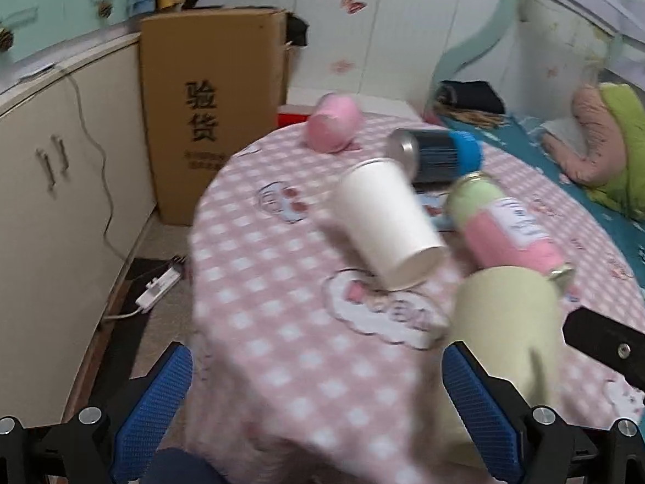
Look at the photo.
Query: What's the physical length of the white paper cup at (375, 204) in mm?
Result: 105 mm.
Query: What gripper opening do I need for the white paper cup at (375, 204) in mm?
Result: 61 mm.
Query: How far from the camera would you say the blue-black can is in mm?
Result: 340 mm.
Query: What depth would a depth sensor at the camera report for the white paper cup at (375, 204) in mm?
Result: 248 mm.
